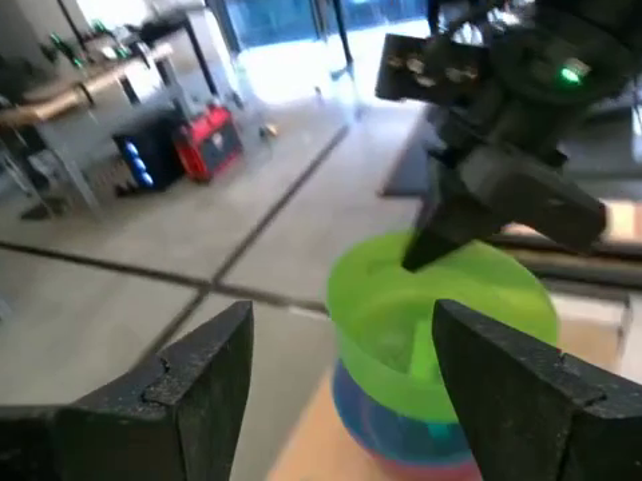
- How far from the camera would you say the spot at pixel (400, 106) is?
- The estimated depth of the spot at pixel (400, 106) from the camera is 3298 millimeters.
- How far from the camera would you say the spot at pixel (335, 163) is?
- The estimated depth of the spot at pixel (335, 163) from the camera is 2801 millimeters.
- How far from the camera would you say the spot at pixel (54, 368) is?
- The estimated depth of the spot at pixel (54, 368) from the camera is 1869 millimeters.
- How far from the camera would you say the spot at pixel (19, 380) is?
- The estimated depth of the spot at pixel (19, 380) from the camera is 1860 millimeters.
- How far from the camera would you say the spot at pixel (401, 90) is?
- The estimated depth of the spot at pixel (401, 90) from the camera is 229 millimeters.
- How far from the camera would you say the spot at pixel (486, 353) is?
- The estimated depth of the spot at pixel (486, 353) from the camera is 82 millimeters.
